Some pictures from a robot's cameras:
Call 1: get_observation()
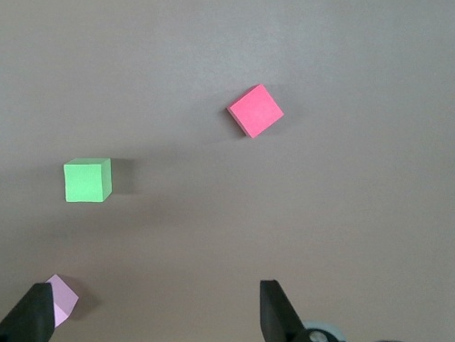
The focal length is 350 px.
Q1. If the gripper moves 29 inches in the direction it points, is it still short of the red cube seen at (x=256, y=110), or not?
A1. No

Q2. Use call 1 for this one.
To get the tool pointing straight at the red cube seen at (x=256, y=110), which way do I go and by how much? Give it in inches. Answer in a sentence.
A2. Jog 5.0 inches right and 3.5 inches up.

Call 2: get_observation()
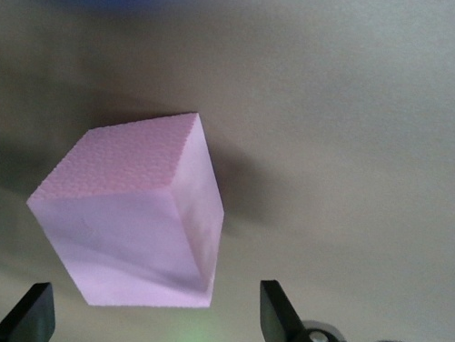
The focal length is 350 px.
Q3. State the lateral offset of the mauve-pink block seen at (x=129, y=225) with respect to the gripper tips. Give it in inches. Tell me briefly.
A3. Estimate: 0.3 inches left.

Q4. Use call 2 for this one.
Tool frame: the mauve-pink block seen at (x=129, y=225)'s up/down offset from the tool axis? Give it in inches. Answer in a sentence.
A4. Go 1.6 inches up.

